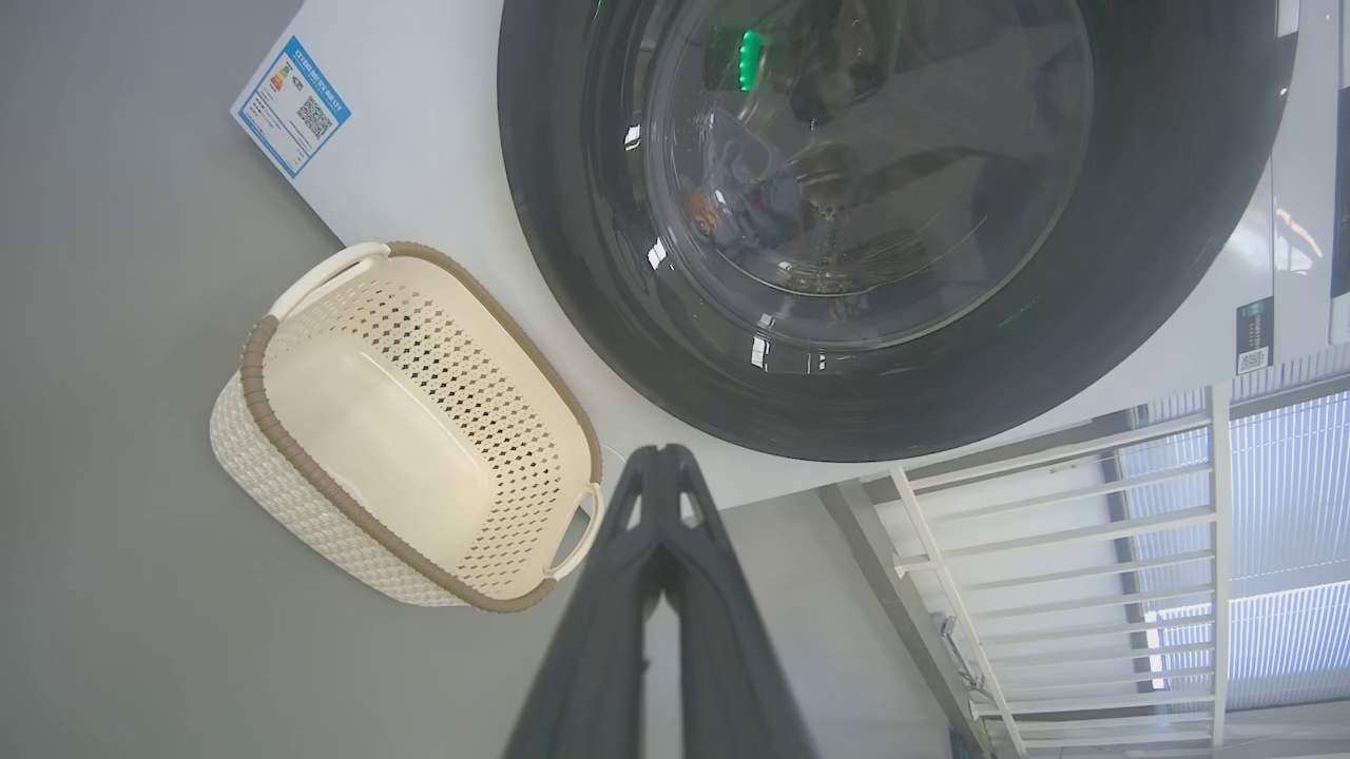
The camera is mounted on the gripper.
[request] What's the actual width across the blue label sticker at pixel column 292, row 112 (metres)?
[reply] 0.069 metres
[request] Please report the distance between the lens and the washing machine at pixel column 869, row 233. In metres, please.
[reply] 0.394 metres
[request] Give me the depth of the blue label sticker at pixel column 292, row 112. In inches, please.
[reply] 16.2 inches
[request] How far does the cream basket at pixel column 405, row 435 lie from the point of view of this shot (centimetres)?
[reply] 49.7 centimetres
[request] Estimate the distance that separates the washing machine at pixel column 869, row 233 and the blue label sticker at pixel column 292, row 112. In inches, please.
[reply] 18.8 inches
